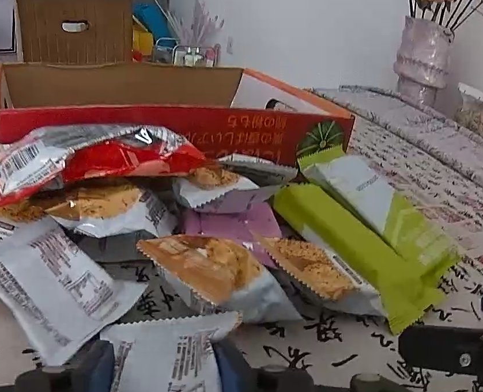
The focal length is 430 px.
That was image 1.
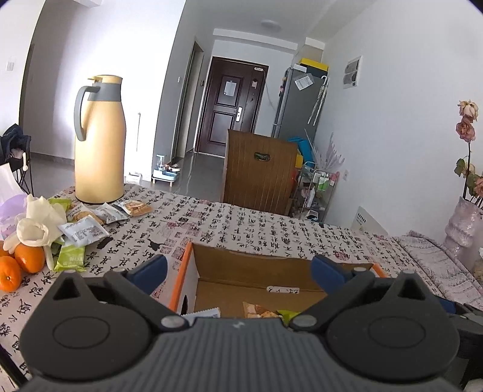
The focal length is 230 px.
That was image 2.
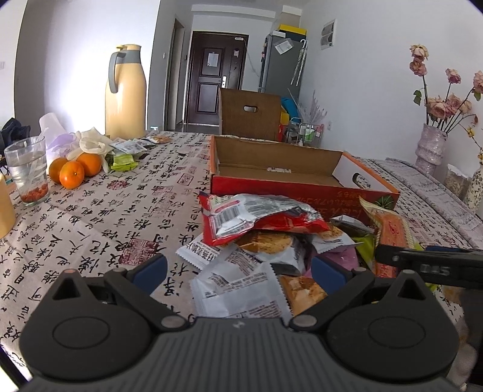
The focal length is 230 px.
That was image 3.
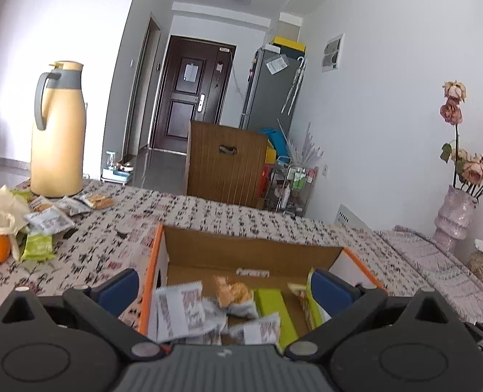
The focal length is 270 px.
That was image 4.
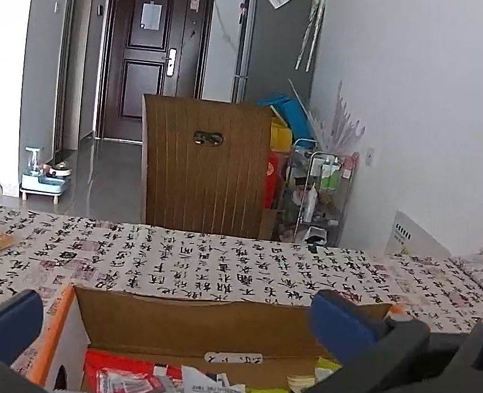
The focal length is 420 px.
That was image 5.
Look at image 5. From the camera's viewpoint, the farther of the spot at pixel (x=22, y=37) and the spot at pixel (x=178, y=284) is the spot at pixel (x=22, y=37).
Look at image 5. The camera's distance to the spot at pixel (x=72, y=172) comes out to 332.5 centimeters.
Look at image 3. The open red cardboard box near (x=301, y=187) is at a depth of 29.7 centimeters.
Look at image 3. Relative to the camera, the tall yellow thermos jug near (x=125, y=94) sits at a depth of 55.9 centimeters.
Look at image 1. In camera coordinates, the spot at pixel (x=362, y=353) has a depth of 21.6 centimeters.
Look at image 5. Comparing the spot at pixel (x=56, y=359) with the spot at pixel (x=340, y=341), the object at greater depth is the spot at pixel (x=56, y=359).
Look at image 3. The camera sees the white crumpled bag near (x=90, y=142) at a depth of 39.2 centimeters.
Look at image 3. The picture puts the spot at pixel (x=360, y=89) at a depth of 140.9 centimeters.
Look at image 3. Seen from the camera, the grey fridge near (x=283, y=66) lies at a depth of 274.7 centimeters.
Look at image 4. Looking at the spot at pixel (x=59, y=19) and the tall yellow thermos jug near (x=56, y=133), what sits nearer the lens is the tall yellow thermos jug near (x=56, y=133).
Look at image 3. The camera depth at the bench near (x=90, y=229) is 25.3 centimeters.
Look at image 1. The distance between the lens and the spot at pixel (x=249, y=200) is 27.7 centimeters.
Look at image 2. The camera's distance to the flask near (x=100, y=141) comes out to 43.7 centimeters.
